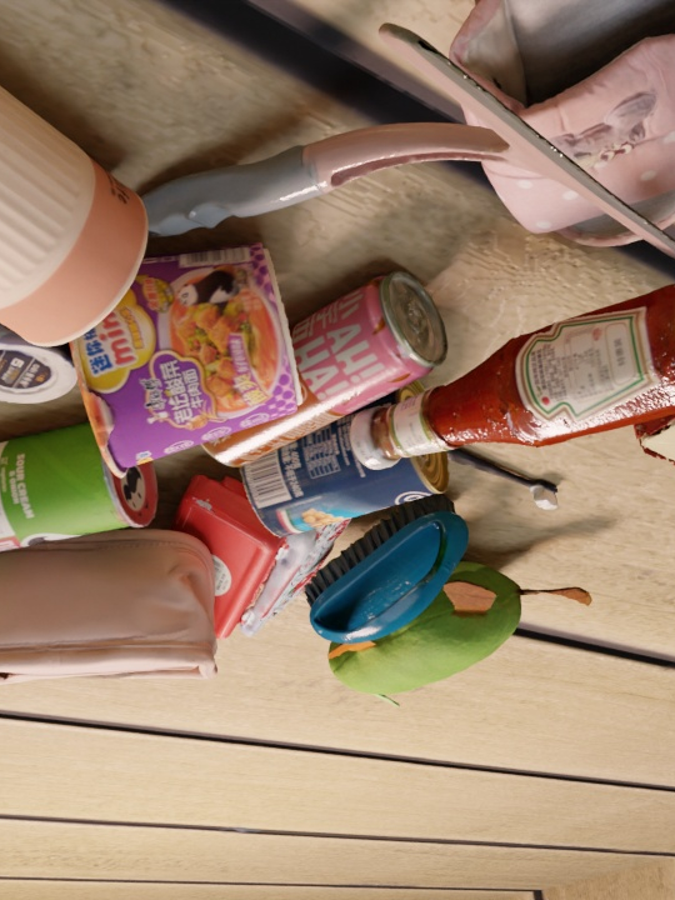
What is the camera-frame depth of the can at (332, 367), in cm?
63.1
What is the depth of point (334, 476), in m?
0.66
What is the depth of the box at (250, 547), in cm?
84.3
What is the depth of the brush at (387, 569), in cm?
84.4
